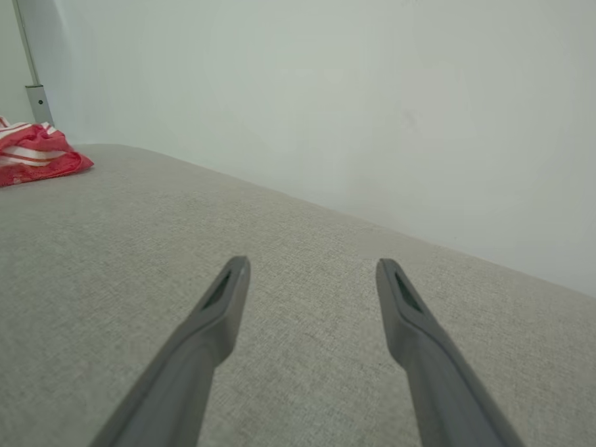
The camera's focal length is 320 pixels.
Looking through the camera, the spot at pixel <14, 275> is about 218 mm away.
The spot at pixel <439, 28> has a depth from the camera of 423 mm.
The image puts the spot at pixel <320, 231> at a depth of 302 mm.
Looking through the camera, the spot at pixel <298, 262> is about 253 mm away.
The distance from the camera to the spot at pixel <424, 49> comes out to 445 mm.
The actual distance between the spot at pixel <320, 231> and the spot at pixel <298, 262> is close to 58 mm.
